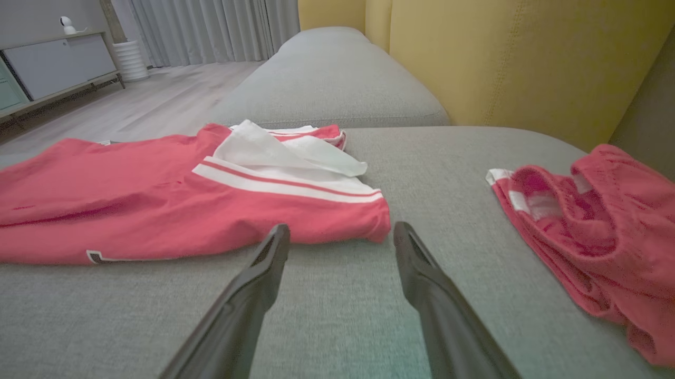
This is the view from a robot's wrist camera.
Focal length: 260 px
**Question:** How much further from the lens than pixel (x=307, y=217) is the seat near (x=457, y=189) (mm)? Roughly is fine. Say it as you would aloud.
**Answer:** fifty-seven millimetres

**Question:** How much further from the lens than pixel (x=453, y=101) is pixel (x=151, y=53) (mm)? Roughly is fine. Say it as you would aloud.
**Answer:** two thousand four hundred seventy-eight millimetres

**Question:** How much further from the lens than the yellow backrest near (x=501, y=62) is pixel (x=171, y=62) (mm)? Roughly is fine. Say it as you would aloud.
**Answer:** two thousand six hundred seventy-three millimetres

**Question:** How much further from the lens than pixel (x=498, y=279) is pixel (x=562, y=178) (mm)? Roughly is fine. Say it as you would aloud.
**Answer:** thirty millimetres

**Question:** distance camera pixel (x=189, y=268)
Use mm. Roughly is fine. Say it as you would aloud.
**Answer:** one hundred seventy-six millimetres

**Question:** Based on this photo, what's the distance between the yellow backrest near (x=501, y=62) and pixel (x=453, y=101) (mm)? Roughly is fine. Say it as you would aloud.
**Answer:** one hundred thirty-four millimetres

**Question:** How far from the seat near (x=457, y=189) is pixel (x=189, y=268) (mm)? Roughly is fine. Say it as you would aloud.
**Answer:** two hundred twenty-six millimetres

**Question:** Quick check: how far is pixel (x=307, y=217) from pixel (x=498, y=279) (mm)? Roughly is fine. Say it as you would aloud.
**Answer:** one hundred thirty millimetres

